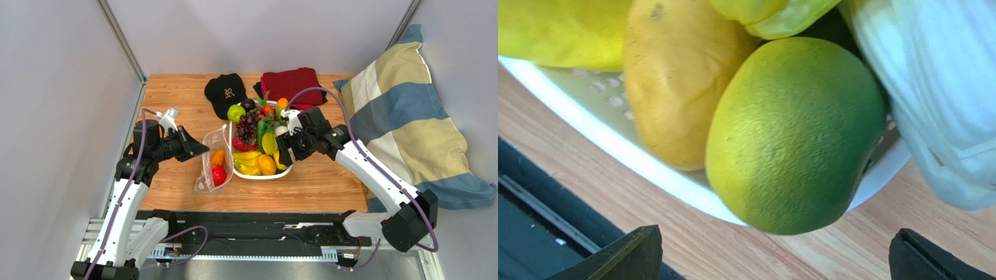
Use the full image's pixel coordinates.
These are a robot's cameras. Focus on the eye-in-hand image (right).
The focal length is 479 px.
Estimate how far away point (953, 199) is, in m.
0.151
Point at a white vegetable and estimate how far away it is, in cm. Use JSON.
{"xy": [974, 84], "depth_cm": 13.3}
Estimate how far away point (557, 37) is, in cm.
21.4
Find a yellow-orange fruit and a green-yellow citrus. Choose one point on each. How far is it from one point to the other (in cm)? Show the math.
Yellow-orange fruit: pixel (679, 56), depth: about 18.4 cm
Green-yellow citrus: pixel (793, 134), depth: about 15.1 cm
Gap in the image plane: about 5.4 cm
Depth gap = 18.4 - 15.1 = 3.3 cm
Straight-line distance = sqrt(gap in the image plane^2 + depth gap^2) = sqrt(5.4^2 + 3.3^2) = 6.3 cm
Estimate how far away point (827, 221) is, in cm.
17.1
